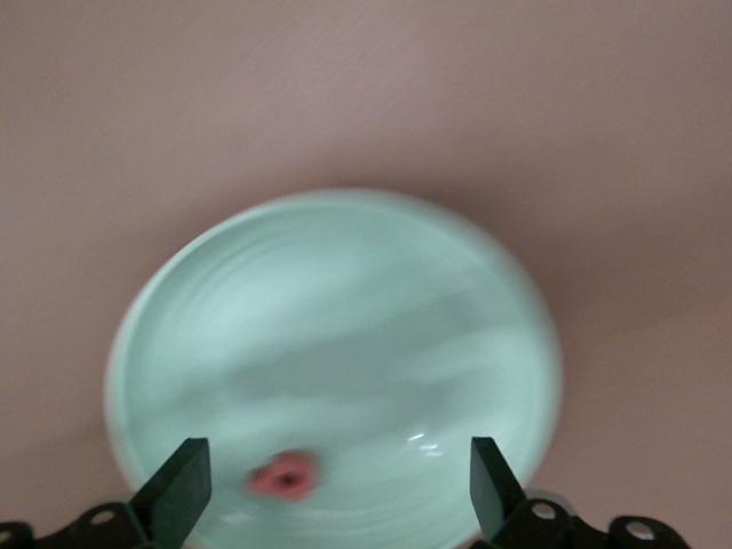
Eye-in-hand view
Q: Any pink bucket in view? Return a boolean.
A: false
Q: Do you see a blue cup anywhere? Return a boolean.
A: false
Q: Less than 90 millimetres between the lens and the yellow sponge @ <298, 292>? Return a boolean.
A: no yellow sponge visible
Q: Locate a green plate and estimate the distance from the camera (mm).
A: <343, 297>, 204 millimetres
